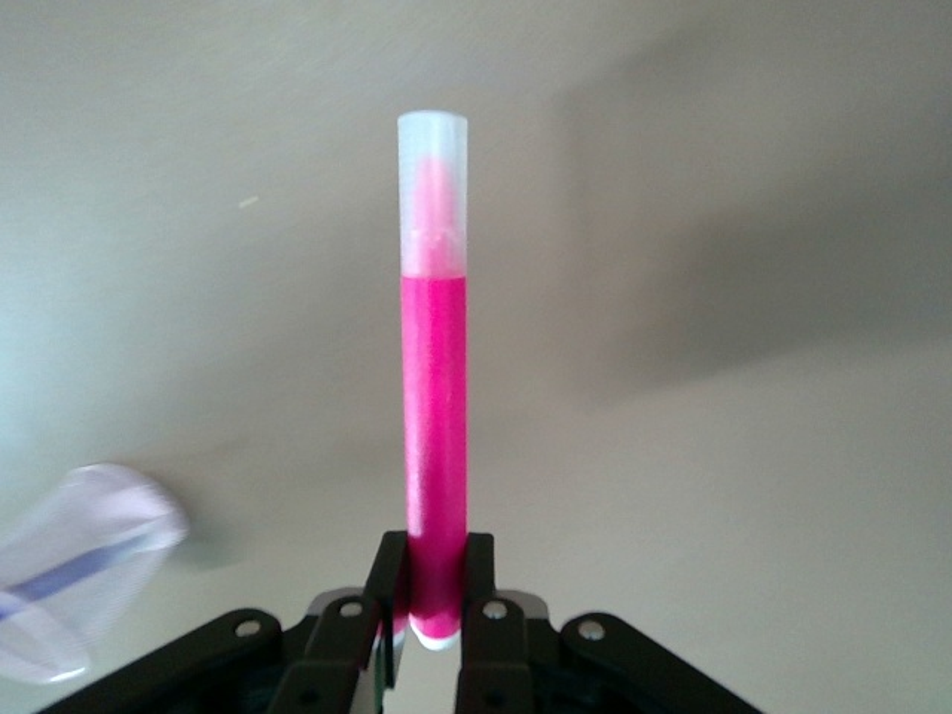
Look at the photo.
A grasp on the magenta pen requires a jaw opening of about 15 millimetres.
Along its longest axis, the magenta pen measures 131 millimetres.
